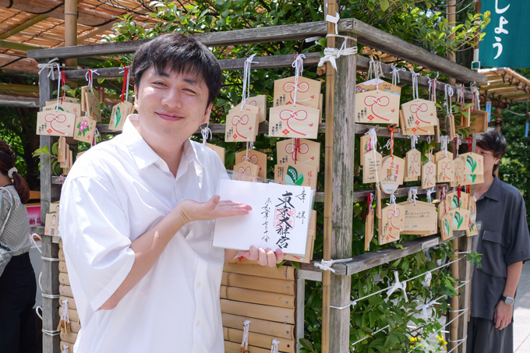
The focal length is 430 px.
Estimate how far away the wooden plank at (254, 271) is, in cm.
204.9
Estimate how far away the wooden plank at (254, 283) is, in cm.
205.5
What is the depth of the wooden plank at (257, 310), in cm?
205.7
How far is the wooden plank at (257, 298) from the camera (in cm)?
206.2
